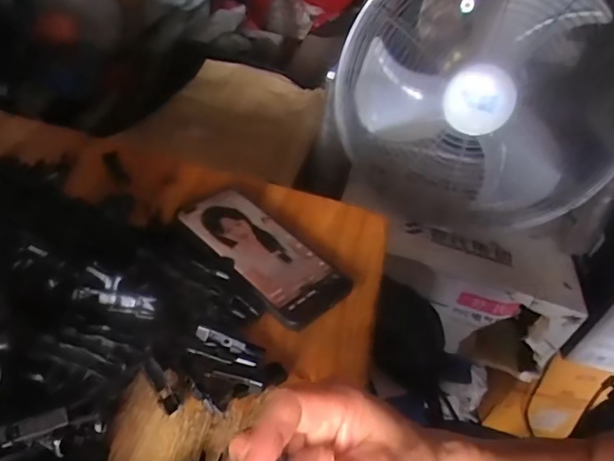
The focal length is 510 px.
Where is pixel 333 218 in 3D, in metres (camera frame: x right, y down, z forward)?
(0.024, -0.011, 0.497)

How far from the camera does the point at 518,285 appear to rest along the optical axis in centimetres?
84.0

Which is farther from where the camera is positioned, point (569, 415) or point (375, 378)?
point (569, 415)

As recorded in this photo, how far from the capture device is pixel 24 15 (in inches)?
36.56

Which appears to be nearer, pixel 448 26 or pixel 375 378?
pixel 375 378

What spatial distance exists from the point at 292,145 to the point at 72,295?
0.836 metres

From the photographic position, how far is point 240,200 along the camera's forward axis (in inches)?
19.67

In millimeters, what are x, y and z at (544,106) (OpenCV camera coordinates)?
(339, -177, 783)

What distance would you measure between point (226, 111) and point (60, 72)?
375 mm

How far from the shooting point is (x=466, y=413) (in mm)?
1182

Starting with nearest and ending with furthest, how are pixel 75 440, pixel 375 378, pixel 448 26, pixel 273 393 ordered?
pixel 273 393
pixel 75 440
pixel 375 378
pixel 448 26

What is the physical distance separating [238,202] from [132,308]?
0.191 meters

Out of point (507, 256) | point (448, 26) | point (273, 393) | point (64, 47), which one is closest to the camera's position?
point (273, 393)

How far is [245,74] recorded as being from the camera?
1291 millimetres

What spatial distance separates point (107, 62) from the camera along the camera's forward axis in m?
1.305

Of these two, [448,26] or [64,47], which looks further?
[64,47]

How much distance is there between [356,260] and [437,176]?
17.55 inches

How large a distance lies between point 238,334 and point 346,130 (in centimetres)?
60.0

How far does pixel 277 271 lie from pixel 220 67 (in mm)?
983

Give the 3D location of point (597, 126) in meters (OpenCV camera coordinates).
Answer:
(0.424, -0.152, 0.803)

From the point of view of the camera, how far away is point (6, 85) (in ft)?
3.307

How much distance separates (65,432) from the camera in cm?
26.3

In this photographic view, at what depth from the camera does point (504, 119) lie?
0.797m
